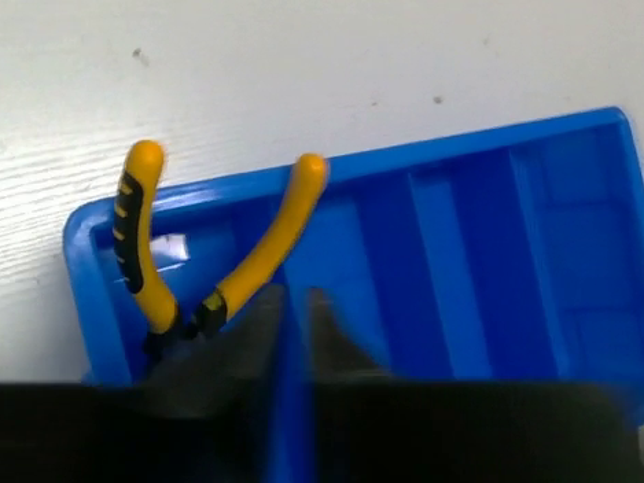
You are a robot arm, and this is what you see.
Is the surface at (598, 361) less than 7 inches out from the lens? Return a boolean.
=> False
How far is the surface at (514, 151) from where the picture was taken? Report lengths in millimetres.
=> I'd say 323 millimetres.
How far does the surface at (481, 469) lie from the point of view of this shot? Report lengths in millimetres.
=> 30 millimetres or so.
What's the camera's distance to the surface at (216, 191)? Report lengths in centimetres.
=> Estimated at 20.9 centimetres.
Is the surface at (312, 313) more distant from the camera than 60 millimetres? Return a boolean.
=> True
